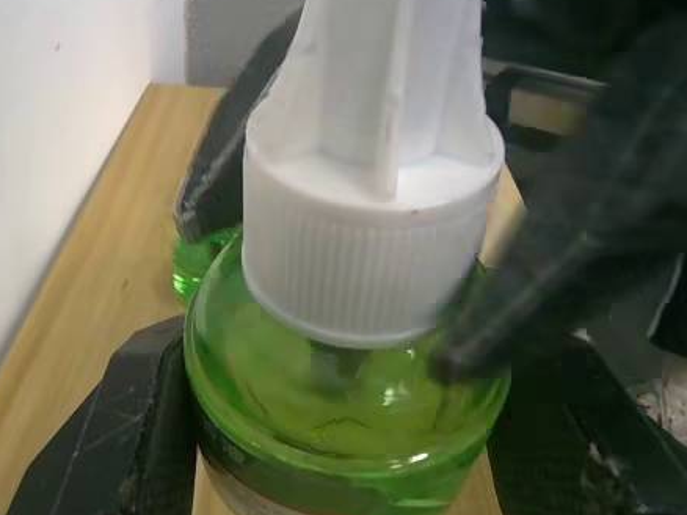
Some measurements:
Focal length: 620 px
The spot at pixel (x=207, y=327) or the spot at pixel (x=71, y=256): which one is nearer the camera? spot at pixel (x=207, y=327)
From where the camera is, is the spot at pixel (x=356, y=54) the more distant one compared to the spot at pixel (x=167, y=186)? No.
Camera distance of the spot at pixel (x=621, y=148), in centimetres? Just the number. 7.0
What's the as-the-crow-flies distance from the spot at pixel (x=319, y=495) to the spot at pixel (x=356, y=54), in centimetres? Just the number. 4.5
